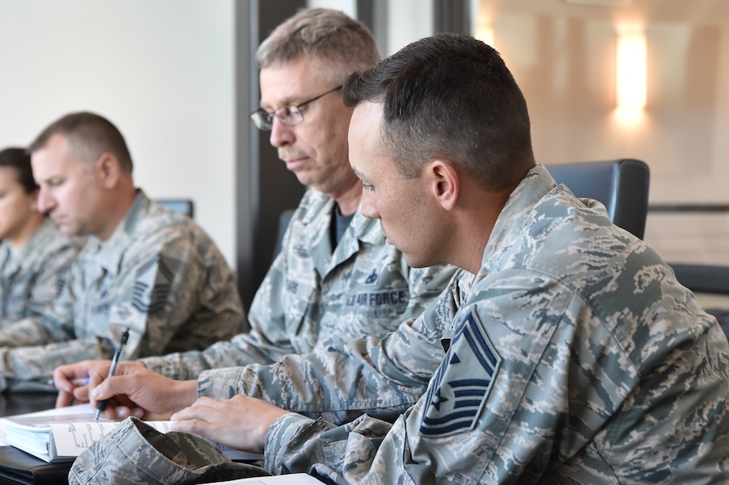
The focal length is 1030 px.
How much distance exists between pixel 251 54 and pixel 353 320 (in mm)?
2019

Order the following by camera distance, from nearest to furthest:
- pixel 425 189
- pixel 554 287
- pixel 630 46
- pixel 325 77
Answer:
pixel 554 287 < pixel 425 189 < pixel 325 77 < pixel 630 46

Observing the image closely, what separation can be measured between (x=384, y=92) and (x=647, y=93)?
242cm

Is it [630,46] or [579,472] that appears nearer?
[579,472]

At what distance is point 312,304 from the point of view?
195 cm

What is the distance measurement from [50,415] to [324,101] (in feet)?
2.54

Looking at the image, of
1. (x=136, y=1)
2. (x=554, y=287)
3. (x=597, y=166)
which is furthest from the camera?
(x=136, y=1)

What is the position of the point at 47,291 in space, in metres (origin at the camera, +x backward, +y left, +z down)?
(-3.04, 0.94, 0.15)

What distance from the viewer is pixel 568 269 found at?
1018mm

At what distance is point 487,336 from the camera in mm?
1014

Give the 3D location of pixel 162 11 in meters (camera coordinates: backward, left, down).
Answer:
(-5.46, 1.08, -1.23)

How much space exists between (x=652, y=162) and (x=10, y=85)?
129 inches

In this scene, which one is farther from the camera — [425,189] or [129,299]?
[129,299]

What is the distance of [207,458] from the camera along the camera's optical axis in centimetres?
114

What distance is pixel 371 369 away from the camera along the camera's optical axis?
1.54m

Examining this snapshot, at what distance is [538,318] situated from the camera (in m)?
1.00

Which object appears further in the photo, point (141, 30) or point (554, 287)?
point (141, 30)

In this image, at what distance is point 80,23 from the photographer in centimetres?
526

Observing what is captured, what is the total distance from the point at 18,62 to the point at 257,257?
7.38 feet

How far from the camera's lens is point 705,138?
10.7ft

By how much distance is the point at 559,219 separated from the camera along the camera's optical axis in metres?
1.08

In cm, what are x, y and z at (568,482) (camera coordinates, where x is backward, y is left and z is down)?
(-106, -21, 24)

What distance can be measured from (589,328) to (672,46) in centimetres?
259
